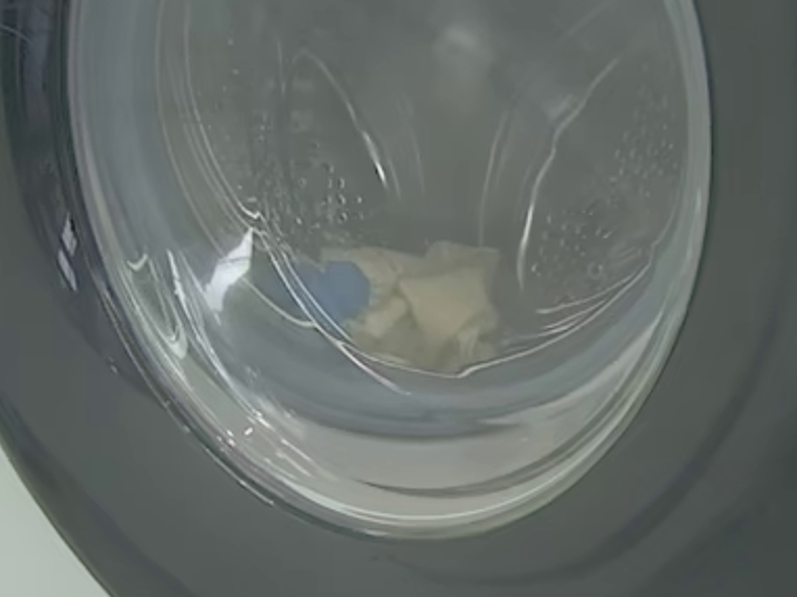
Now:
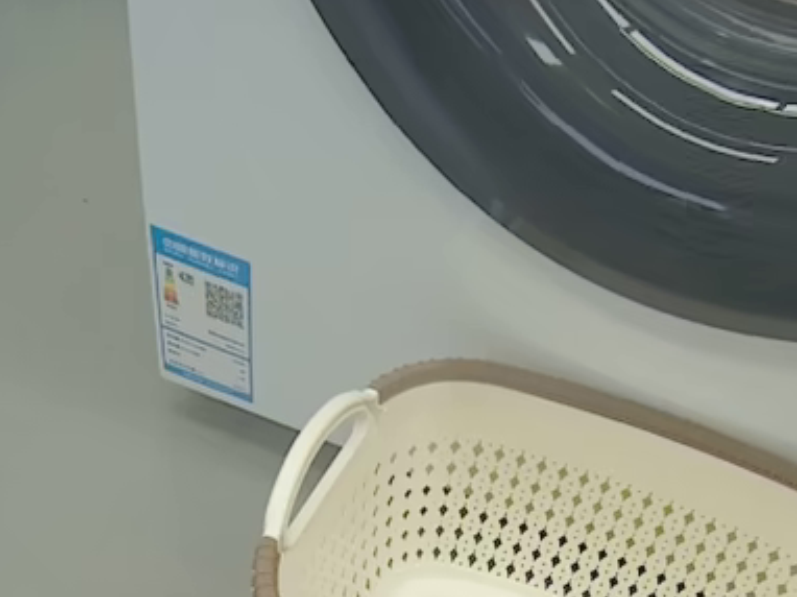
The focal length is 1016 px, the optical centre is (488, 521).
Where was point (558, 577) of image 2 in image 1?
out of view
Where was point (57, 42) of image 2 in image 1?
out of view
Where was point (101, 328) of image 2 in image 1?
out of view
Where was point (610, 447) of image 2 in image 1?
out of view
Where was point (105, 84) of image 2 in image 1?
out of view
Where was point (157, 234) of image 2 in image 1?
out of view
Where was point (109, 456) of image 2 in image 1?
out of view
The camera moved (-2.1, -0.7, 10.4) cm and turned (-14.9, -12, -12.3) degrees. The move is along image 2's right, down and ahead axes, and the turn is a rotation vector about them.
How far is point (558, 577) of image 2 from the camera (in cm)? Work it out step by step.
Same point in image 1: out of view, so can't triangulate
Depth by eye ≈ 62.2 cm
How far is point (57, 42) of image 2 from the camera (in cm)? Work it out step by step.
Same point in image 1: out of view, so can't triangulate
Depth by eye ≈ 99.9 cm
